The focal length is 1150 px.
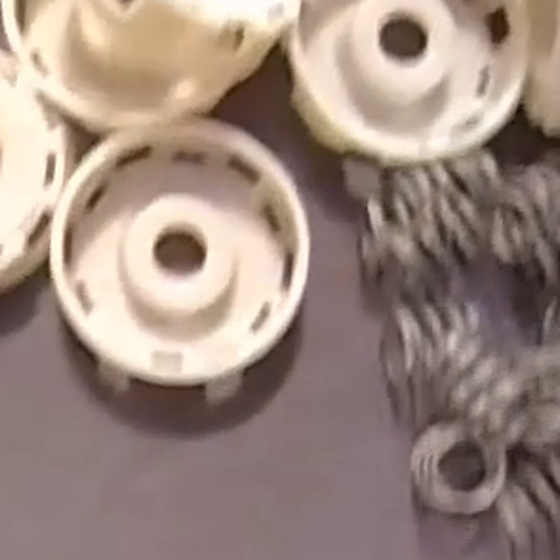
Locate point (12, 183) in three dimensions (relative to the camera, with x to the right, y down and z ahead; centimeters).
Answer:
(-7.2, -2.6, 30.7)

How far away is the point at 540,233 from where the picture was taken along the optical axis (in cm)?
32.0

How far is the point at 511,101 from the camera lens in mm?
331

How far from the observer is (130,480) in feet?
1.046

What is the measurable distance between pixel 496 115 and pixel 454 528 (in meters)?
0.118

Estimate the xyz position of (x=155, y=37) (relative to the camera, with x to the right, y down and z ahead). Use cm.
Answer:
(-3.1, -6.0, 28.8)

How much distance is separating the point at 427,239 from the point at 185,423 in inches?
3.32

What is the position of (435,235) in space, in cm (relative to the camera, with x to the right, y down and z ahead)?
(4.2, -1.2, 31.8)

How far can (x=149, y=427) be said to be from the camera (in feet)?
1.054

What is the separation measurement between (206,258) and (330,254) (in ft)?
0.124

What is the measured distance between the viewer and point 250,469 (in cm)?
32.4

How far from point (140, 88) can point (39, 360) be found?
0.274 feet

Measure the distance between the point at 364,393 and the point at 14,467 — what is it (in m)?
0.102

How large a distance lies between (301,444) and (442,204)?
77 millimetres

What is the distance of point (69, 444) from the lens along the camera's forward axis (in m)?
0.318

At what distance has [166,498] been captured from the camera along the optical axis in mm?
320

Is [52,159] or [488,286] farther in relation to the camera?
[488,286]

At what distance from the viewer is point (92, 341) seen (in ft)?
1.051

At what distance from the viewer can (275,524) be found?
1.060 feet
